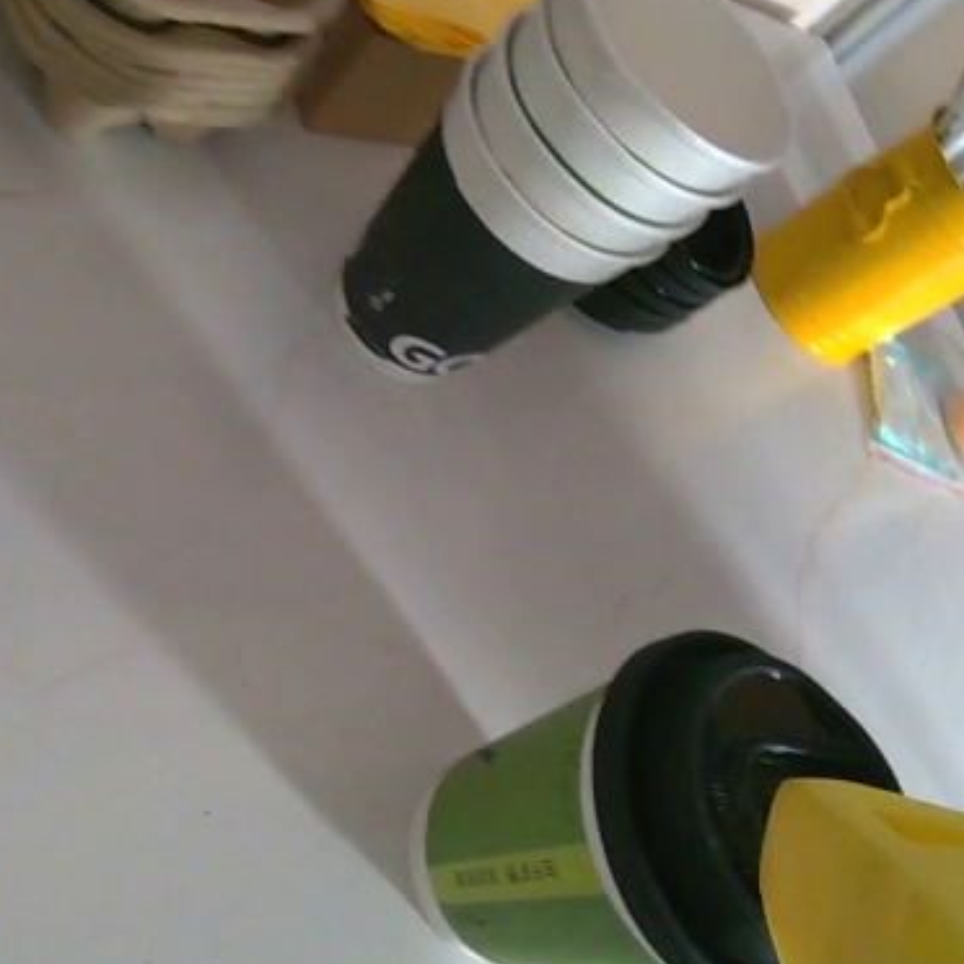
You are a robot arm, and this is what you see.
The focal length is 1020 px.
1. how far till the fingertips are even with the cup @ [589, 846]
Approx. 0.10 m.
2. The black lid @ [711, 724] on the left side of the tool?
No
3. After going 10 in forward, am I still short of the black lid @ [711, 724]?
No
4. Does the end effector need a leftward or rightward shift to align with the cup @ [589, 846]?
Right, no doubt.
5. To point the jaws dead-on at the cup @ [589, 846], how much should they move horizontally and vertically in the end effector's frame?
Move the gripper 0.05 m right and 0.10 m down.
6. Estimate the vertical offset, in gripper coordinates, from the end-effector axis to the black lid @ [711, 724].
Shift 0.08 m down.
